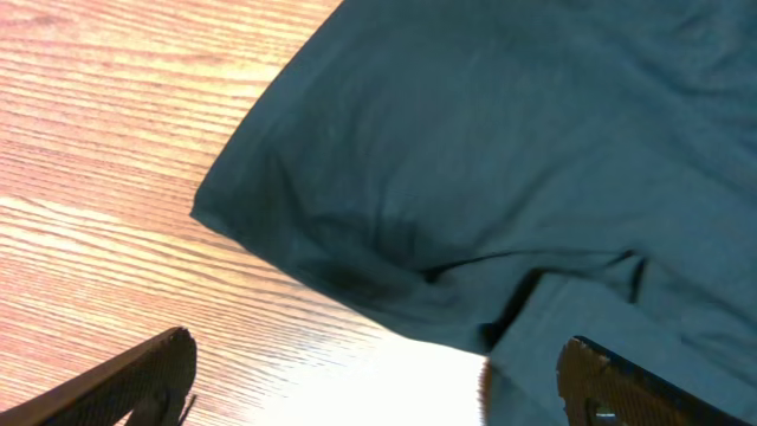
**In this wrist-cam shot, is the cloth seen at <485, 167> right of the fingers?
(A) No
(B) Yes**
B

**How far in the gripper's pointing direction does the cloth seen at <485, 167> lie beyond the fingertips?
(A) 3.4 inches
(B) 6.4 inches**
B

